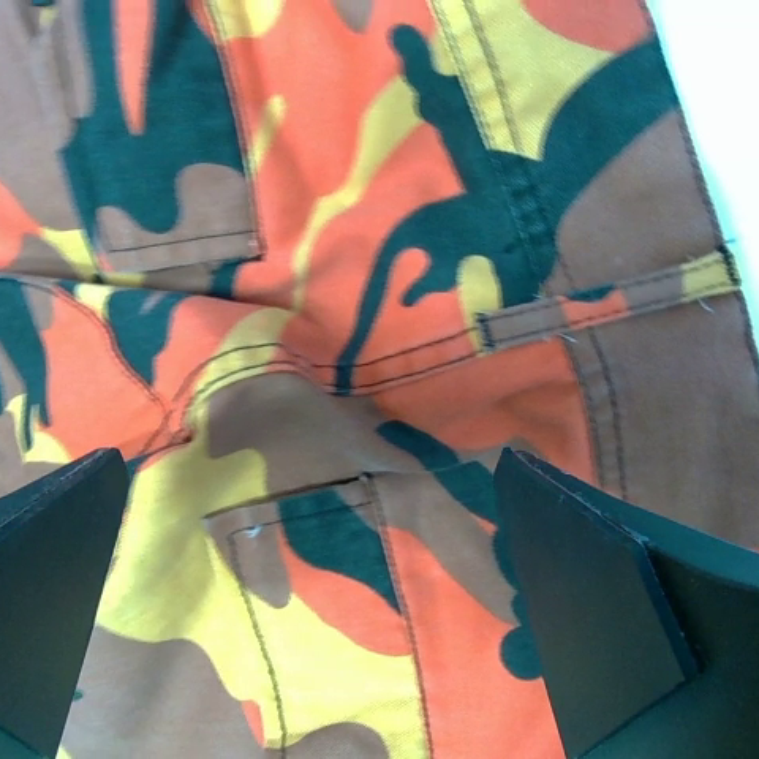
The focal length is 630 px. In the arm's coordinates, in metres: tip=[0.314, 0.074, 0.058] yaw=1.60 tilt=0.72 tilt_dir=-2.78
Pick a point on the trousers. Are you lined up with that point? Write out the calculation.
Trousers: pixel (328, 237)
Spot straight below the gripper: (353, 415)
Offset right in the image ≈ -0.007 m
Offset up in the image ≈ 0.054 m
Image right, in the arm's axes = (cos(yaw), sin(yaw)) = (cos(1.60), sin(1.60)) = (-0.029, 1.000)
Image up, in the arm's axes = (-sin(yaw), cos(yaw)) = (-1.000, -0.029)
Move = offset right × image right + offset up × image up = -0.007 × (-0.029, 1.000) + 0.054 × (-1.000, -0.029) = (-0.054, -0.009) m
Goal = tip + move = (0.314, 0.074) + (-0.054, -0.009) = (0.260, 0.065) m
Length of the move = √((-0.054)² + (-0.009)²) = 0.055 m
Lined up (within 0.02 m)? 0.055 ≥ 0.02, so no
